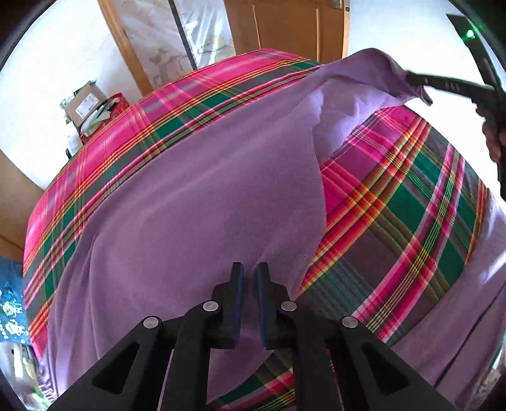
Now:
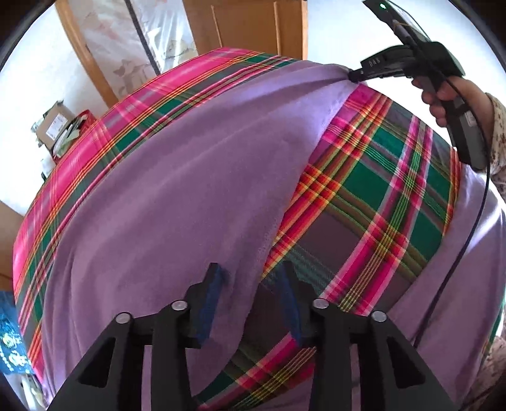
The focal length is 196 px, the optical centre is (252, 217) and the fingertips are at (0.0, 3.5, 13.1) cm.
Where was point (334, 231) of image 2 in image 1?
[376, 249]
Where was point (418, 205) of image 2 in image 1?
[447, 232]
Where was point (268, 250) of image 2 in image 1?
[314, 259]
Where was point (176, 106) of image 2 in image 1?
[223, 101]
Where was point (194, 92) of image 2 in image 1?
[242, 89]
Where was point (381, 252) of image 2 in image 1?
[413, 273]
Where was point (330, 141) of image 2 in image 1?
[377, 160]
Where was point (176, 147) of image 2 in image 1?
[226, 141]
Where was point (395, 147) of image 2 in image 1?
[432, 174]
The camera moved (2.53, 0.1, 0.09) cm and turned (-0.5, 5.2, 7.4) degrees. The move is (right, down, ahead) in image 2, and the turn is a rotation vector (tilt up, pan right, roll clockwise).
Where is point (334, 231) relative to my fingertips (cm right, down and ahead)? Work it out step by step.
Match in image 1: (376, 249)
Lens distortion: too large to triangulate
Depth by eye ≈ 13.2 cm
Right of the camera ≈ 5.9 cm
Down from the camera ≈ 1.1 cm
From the fingertips = (right, down, depth) − fingertips = (5.9, 1.1, 13.2) − (0.0, 3.5, 13.1) = (5.9, -2.4, 0.1) cm
Between the fingers? no
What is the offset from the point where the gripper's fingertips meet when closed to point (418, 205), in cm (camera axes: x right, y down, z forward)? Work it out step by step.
Match in image 1: (447, 232)
Lens distortion: too large to triangulate
Depth by eye ≈ 13.0 cm
Right of the camera ≈ 15.1 cm
Down from the camera ≈ -1.1 cm
From the fingertips = (right, down, depth) − fingertips = (15.1, -1.1, 13.0) − (0.0, 3.5, 13.1) = (15.1, -4.6, -0.1) cm
Between the fingers? no
